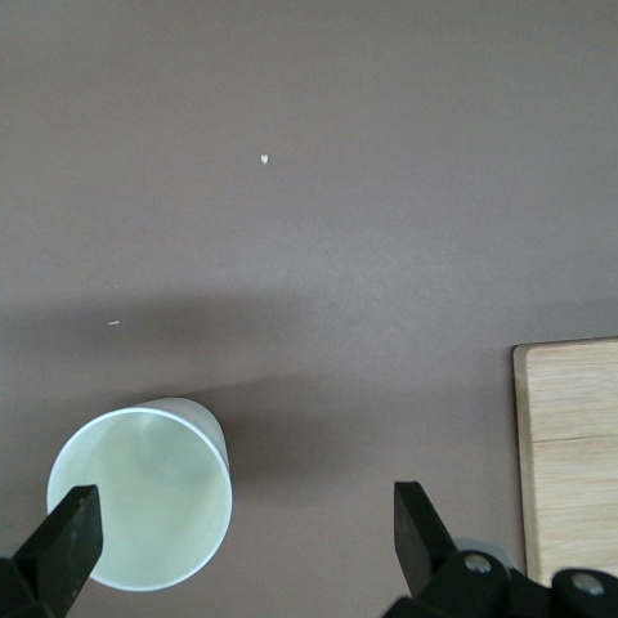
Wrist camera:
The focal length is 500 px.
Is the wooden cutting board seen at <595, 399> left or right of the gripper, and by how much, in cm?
right 18.7 centimeters

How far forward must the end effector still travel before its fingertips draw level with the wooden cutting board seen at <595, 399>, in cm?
~10.9 centimeters

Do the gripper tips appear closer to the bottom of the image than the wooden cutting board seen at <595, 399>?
yes

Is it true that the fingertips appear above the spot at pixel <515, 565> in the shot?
yes

